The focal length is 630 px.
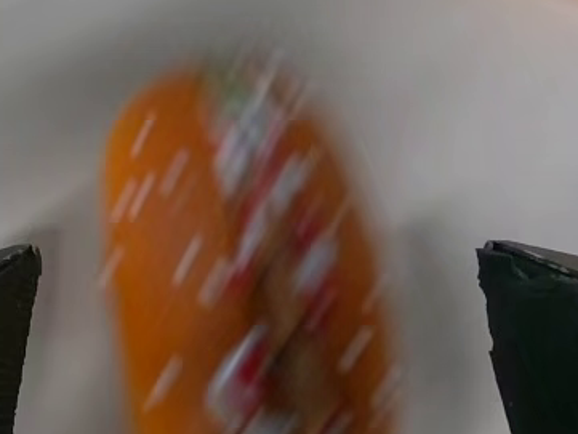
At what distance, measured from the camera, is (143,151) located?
0.332 feet

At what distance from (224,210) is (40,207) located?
0.034 metres

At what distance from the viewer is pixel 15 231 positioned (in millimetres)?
103

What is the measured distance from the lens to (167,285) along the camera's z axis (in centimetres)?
9.4

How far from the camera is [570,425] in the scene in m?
0.078

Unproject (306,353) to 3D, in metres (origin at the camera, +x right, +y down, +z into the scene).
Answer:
(0.002, 0.020, 0.095)

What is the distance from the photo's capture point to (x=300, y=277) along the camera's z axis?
0.322 feet

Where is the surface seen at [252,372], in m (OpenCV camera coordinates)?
(-0.006, 0.022, 0.091)

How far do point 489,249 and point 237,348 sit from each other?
4.1cm

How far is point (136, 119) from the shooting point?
0.340 ft

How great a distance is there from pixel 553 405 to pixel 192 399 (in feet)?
0.152

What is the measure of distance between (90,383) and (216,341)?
0.072 feet

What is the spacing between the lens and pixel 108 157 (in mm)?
105

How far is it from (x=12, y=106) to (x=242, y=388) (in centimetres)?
6.6

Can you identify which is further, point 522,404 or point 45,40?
point 45,40

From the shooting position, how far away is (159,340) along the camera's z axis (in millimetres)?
92

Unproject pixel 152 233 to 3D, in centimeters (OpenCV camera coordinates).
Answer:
(-2.1, 0.3, 9.7)

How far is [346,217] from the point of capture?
0.106m
